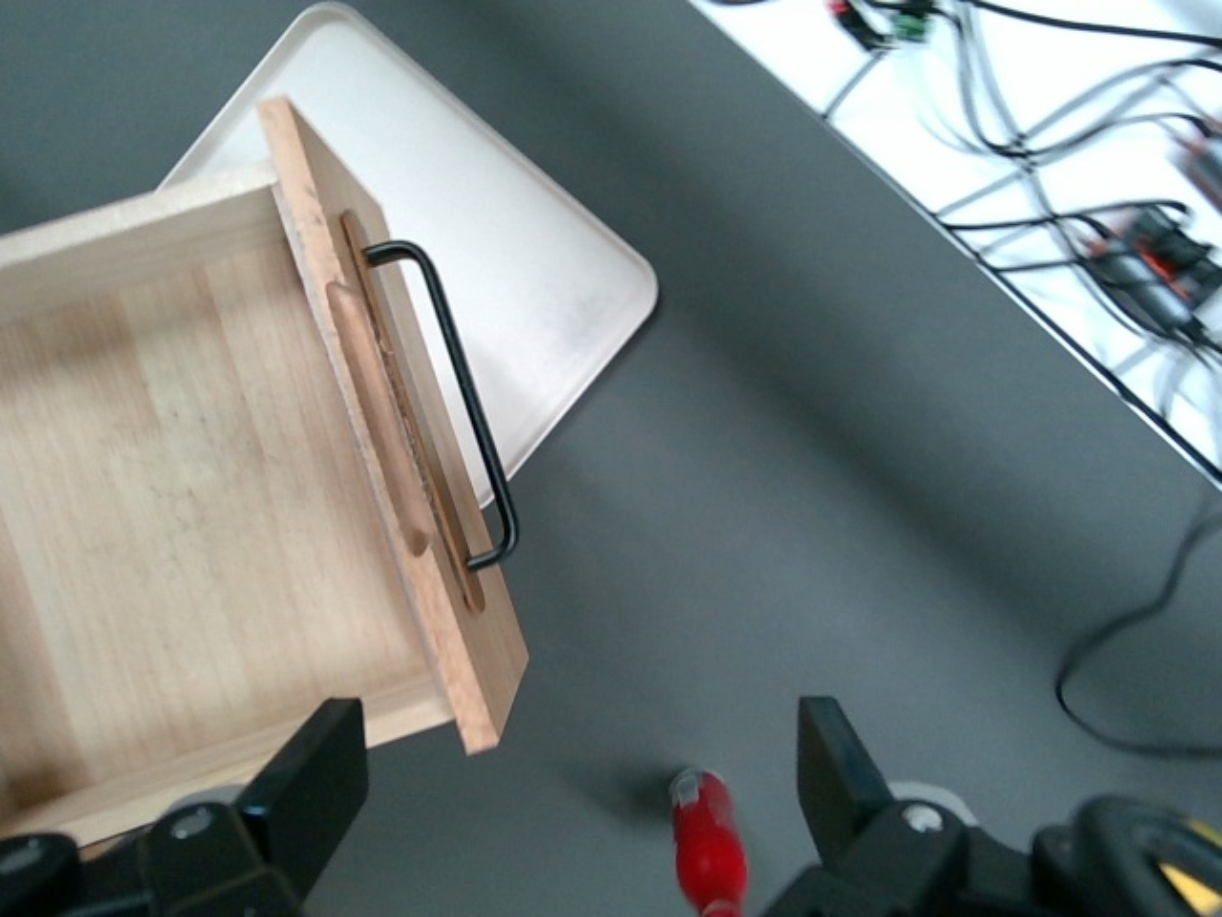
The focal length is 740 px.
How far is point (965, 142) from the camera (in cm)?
61.3
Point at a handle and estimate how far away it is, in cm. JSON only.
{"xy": [396, 249], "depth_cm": 35.2}
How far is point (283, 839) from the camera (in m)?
0.109
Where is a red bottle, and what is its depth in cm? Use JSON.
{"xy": [711, 858], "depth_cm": 50.5}
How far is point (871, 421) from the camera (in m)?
0.617
